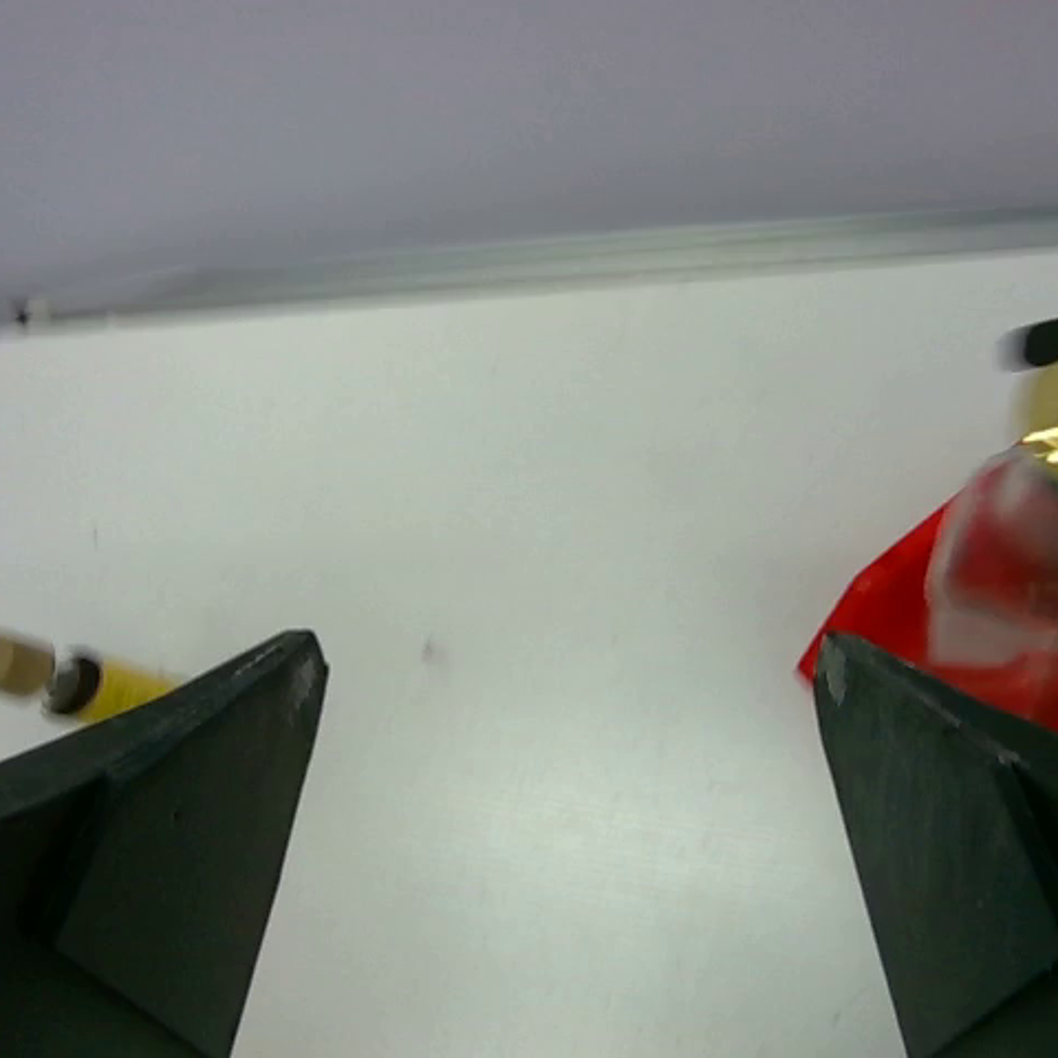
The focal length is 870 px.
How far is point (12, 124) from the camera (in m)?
0.572
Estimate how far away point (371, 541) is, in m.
0.542
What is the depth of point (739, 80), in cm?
45.9
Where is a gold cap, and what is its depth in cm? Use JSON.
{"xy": [14, 666], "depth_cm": 39.5}
